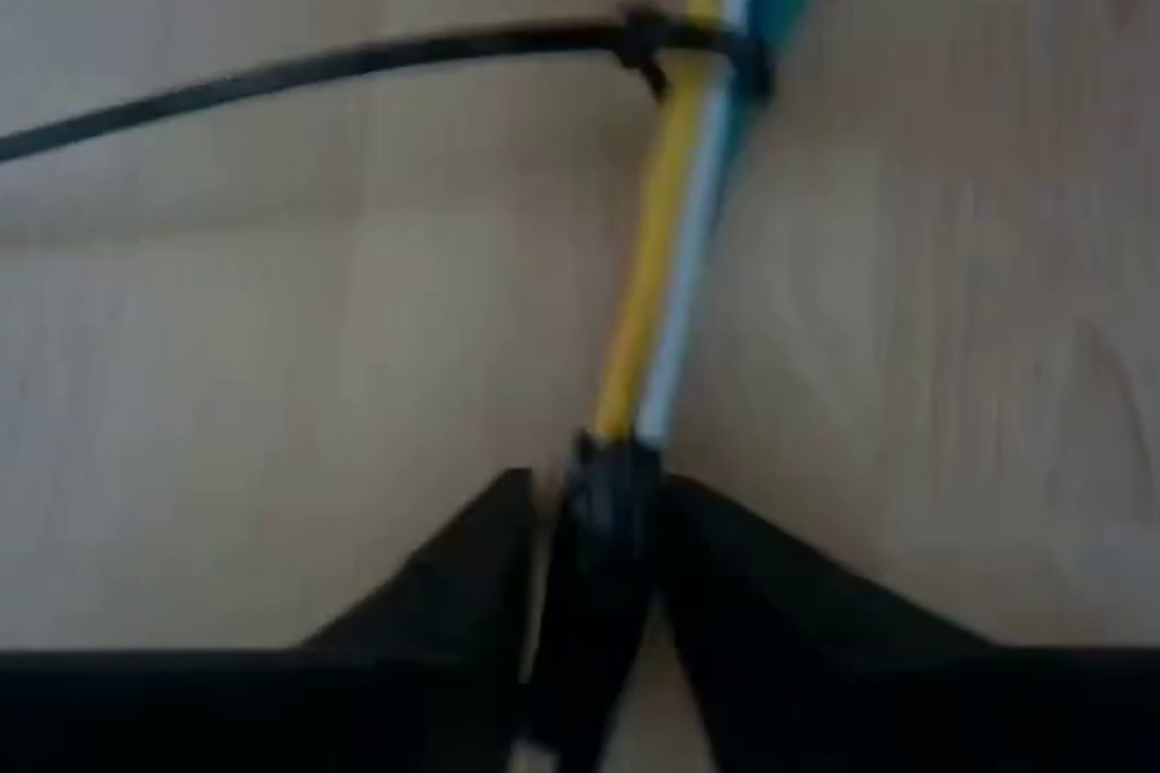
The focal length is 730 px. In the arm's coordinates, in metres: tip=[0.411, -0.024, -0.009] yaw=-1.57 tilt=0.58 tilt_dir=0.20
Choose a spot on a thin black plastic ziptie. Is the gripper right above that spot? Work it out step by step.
Thin black plastic ziptie: at (649, 32)
Where the gripper would land: (603, 502)
Gap right in the picture ≈ 0.008 m
Gap up in the picture ≈ 0.056 m
Picture right, in the arm's axes = (cos(yaw), sin(yaw)) = (cos(-1.57), sin(-1.57)) = (0.001, -1.000)
Picture up, in the arm's axes = (-sin(yaw), cos(yaw)) = (1.000, 0.001)
Move = gap right × picture right + gap up × picture up = 0.008 × (0.001, -1.000) + 0.056 × (1.000, 0.001) = (0.056, -0.008) m
New position = tip + move = (0.411, -0.024) + (0.056, -0.008) = (0.467, -0.032) m
Distance to move = √(0.056² + (-0.008)²) = 0.057 m
Lined up (within 0.02 m)? 0.057 ≥ 0.02, so no
